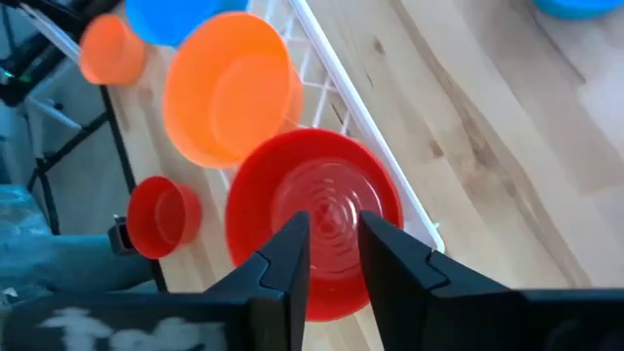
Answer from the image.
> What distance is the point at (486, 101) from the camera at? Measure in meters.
0.337 m
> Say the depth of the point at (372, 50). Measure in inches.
15.4 in
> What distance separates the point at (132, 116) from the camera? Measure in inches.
22.0 in
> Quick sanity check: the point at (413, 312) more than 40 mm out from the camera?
yes
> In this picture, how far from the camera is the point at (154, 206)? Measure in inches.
20.0 in
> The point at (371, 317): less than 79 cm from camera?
yes
